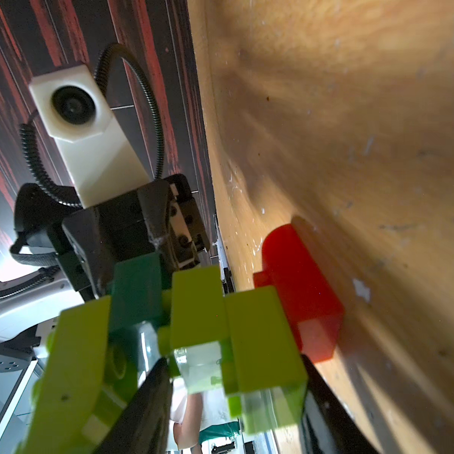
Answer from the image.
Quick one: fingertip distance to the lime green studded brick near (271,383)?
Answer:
Distance is 3.3 cm.
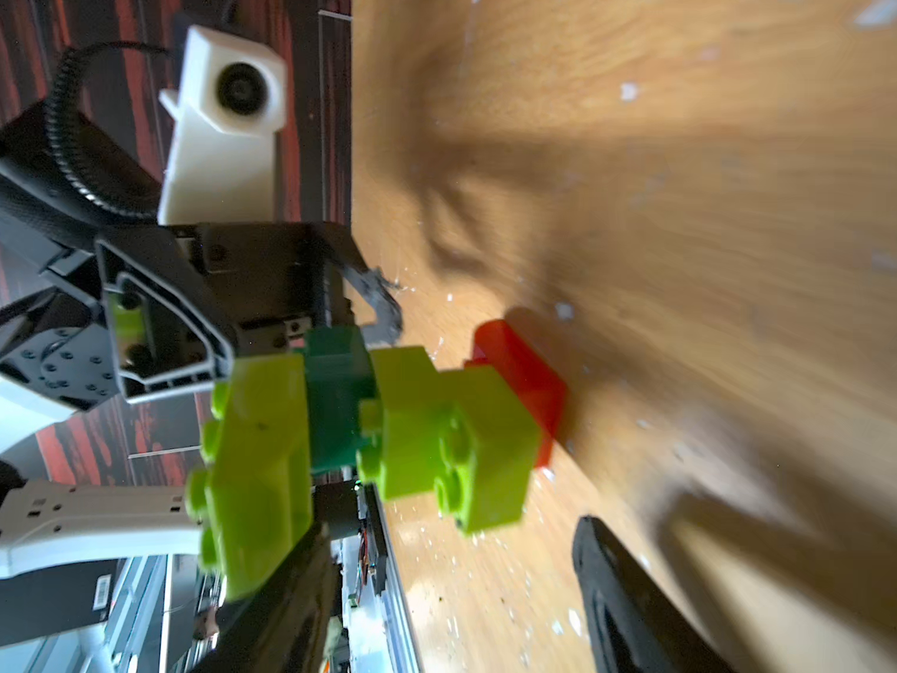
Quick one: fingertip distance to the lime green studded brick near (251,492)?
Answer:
Distance is 4.6 cm.
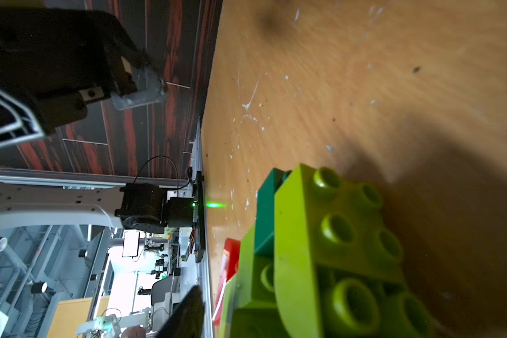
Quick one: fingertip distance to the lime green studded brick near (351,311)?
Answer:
Distance is 6.0 cm.
